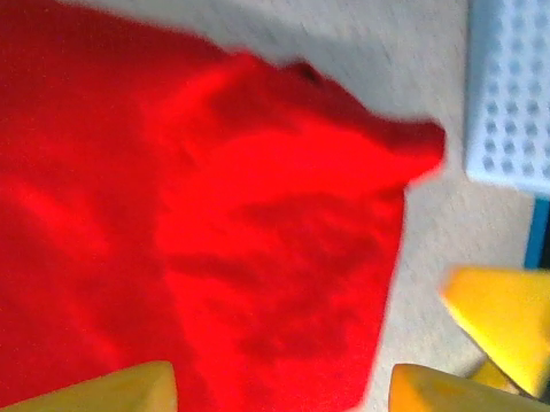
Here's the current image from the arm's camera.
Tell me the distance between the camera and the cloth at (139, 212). 17.6 cm
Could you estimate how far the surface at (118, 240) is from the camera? 17.4 cm
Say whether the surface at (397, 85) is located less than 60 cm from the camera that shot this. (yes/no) Yes
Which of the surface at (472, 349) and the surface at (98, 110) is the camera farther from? The surface at (472, 349)
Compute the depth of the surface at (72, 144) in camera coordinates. 16.0 cm
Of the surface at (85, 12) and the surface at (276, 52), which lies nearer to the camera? The surface at (85, 12)
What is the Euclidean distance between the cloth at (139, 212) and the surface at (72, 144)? 3.5 cm
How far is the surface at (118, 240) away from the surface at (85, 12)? 8.6 cm
